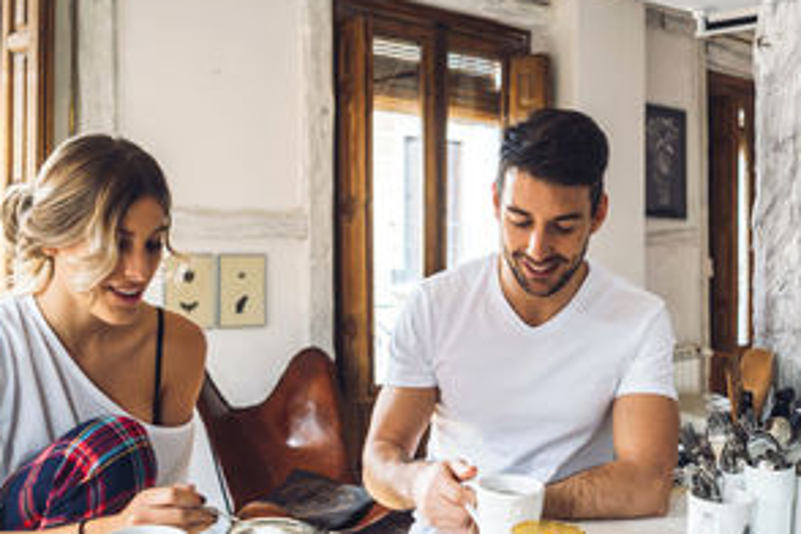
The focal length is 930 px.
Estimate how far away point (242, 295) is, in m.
4.38
